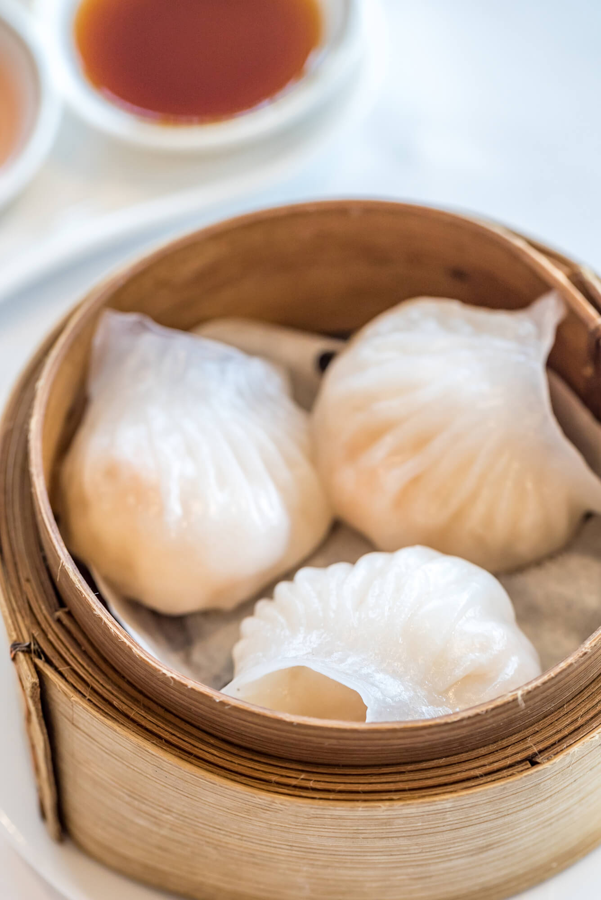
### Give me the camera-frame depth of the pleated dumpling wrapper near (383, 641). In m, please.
roughly 0.257 m

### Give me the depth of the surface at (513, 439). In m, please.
roughly 0.290 m

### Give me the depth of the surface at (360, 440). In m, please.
roughly 0.302 m

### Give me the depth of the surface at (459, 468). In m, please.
roughly 0.295 m

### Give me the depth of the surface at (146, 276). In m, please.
roughly 0.306 m

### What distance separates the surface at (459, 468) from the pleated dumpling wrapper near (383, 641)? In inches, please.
roughly 2.1 in

